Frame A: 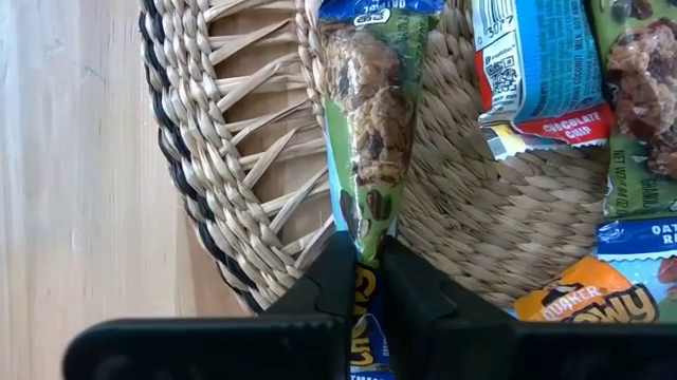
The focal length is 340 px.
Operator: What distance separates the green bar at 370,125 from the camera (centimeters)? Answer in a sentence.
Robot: The distance between the camera and the green bar at 370,125 comes out to 9.1cm.
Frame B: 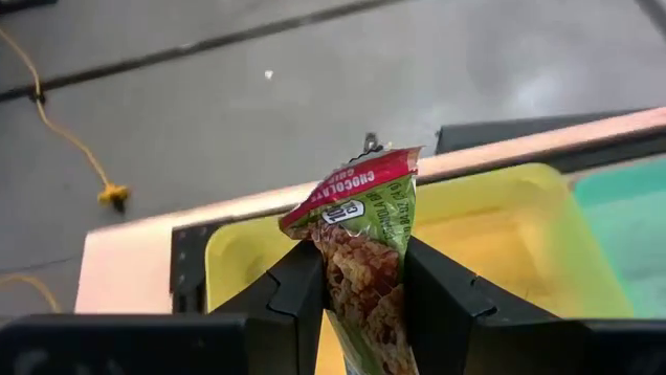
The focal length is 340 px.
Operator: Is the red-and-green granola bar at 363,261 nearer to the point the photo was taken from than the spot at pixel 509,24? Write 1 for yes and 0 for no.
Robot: 1
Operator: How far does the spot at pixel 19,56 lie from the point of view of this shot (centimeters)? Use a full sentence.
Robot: The spot at pixel 19,56 appears at a camera distance of 190.9cm.
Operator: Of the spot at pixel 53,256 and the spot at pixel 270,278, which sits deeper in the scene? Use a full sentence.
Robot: Between the spot at pixel 270,278 and the spot at pixel 53,256, the one that lies farther from the camera is the spot at pixel 53,256.
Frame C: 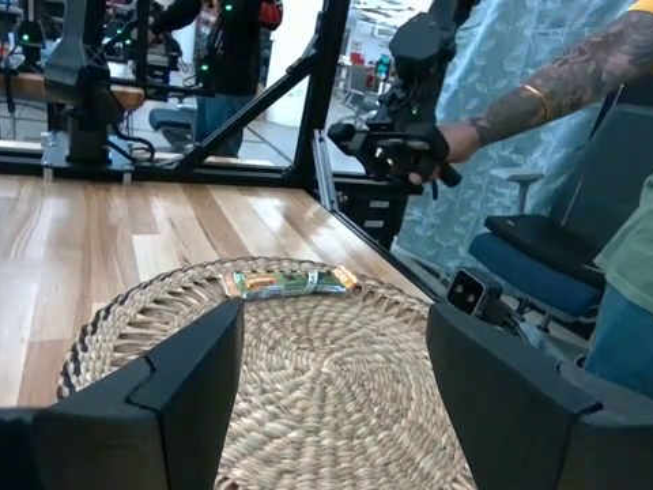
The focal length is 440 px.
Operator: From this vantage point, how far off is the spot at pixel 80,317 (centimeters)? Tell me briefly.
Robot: The spot at pixel 80,317 sits 36.7cm from the camera.
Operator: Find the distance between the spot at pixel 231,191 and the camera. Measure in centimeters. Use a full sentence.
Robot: The range from the camera to the spot at pixel 231,191 is 76.5cm.
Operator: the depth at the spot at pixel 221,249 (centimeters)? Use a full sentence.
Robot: The camera is separated from the spot at pixel 221,249 by 54.5cm.
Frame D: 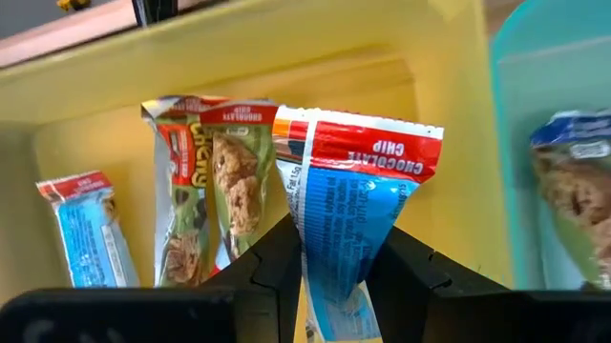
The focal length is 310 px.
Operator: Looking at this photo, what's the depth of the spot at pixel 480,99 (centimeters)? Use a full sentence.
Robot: Relative to the camera, the spot at pixel 480,99 sits at a depth of 14.8cm.
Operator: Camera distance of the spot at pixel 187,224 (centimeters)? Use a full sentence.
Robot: The spot at pixel 187,224 lies at roughly 16.5cm from the camera.
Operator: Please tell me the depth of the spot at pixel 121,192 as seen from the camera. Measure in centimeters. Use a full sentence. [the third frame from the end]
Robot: The distance between the lens and the spot at pixel 121,192 is 140.6cm.
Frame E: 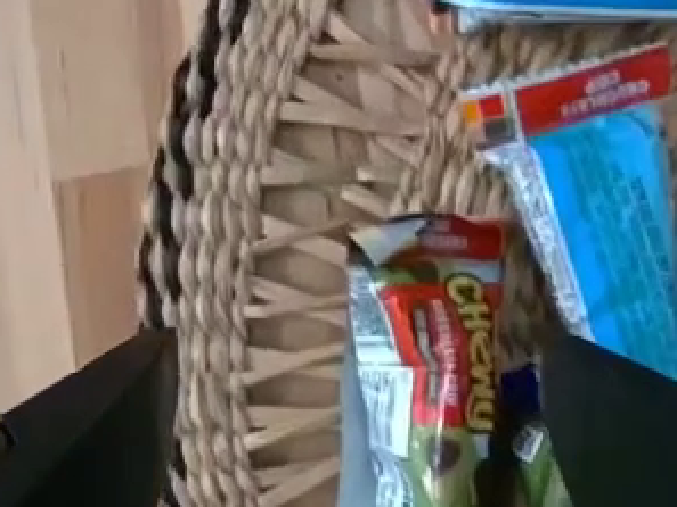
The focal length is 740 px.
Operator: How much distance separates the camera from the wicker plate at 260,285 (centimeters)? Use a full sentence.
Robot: From where the picture was taken, the wicker plate at 260,285 is about 19.3cm away.
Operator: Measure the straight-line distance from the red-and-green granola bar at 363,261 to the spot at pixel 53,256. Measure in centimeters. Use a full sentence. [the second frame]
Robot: The red-and-green granola bar at 363,261 and the spot at pixel 53,256 sit about 168.1cm from each other.
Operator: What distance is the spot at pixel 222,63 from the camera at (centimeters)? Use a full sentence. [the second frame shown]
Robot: The estimated depth of the spot at pixel 222,63 from the camera is 165.2cm.
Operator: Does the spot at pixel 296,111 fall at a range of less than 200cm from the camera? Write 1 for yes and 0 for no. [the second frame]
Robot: 1
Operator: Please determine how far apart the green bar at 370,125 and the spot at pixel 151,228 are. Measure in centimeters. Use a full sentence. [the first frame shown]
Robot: From the green bar at 370,125 to the spot at pixel 151,228 it is 10.9cm.
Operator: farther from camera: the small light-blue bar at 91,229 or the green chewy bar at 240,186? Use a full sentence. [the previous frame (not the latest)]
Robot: Measured from the camera, the farther of the small light-blue bar at 91,229 and the green chewy bar at 240,186 is the small light-blue bar.
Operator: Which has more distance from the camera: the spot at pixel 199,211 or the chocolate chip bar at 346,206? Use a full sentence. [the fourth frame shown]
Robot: Seen from the camera, of the chocolate chip bar at 346,206 and the spot at pixel 199,211 the further one is the spot at pixel 199,211.
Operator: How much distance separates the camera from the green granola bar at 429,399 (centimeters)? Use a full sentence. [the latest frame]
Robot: From the look of it, the green granola bar at 429,399 is 15.3cm from the camera.
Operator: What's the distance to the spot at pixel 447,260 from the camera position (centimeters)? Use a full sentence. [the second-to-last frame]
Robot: In camera coordinates, the spot at pixel 447,260 has a depth of 6.9cm.
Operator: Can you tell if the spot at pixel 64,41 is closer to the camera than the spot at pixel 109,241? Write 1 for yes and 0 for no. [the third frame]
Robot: 0
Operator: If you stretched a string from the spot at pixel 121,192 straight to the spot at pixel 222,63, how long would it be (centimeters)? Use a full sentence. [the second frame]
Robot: The real-world distance between the spot at pixel 121,192 and the spot at pixel 222,63 is approximately 75.2cm.
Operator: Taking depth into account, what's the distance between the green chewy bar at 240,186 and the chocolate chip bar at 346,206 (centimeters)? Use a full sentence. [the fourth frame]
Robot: Taking depth into account, the green chewy bar at 240,186 and the chocolate chip bar at 346,206 are 9.2cm apart.
